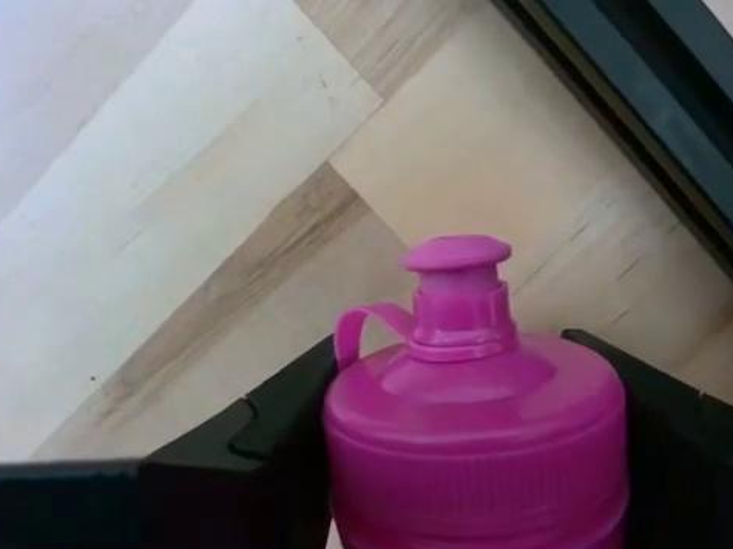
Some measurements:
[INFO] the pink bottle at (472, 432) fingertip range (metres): 0.045
